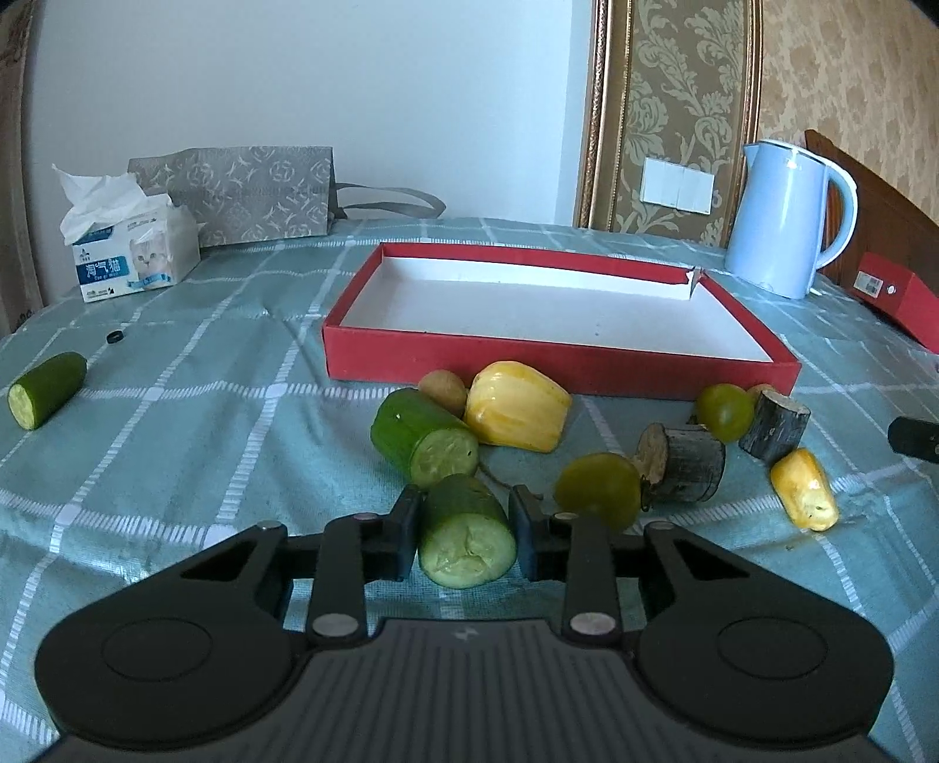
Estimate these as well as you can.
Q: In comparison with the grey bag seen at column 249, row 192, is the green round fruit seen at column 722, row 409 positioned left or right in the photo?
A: right
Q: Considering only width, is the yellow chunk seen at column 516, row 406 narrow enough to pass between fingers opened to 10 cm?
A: yes
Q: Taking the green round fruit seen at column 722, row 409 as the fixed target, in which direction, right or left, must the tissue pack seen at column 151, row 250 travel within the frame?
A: right
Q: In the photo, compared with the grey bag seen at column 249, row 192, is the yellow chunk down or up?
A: down
